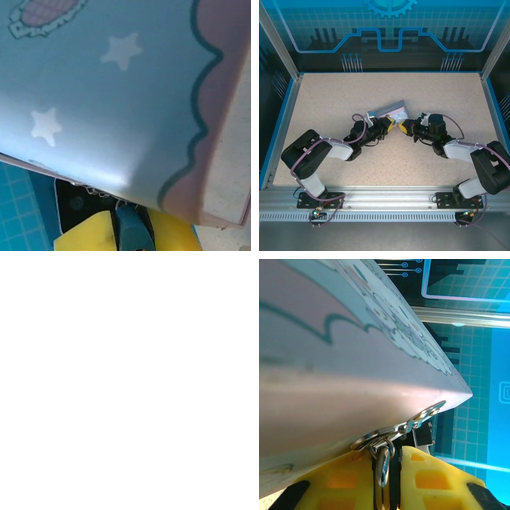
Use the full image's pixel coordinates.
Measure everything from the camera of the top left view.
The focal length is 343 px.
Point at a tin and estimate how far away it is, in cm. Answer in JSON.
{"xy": [112, 64], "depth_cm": 5.2}
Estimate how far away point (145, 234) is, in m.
0.11
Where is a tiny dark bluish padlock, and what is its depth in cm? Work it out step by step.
Pixel: (130, 234)
Edges: (119, 236), (151, 233)
Apparent size = sqrt((151 - 119)^2 + (236 - 233)^2) = 32 px
True size ≈ 1.1 cm
Distance = focal length * true size / apparent size = 343 * 1.1 / 32 = 11.8 cm
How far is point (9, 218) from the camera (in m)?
0.72
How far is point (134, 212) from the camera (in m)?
0.12
